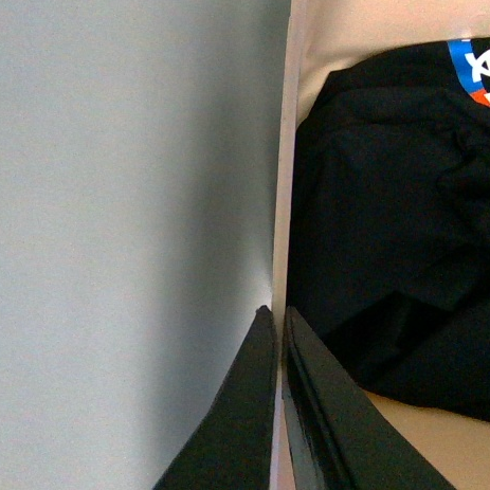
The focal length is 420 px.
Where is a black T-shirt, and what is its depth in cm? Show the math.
Pixel: (422, 225)
Endpoints: (428, 44), (428, 406)
Size in the image = 406 - 44 = 362 px
Physical size: about 22.1 cm
Depth = focal length * physical size / size in the image = 420 * 22.1 / 362 = 25.6 cm
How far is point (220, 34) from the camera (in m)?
0.32
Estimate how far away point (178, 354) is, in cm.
31.1
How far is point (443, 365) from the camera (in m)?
0.24
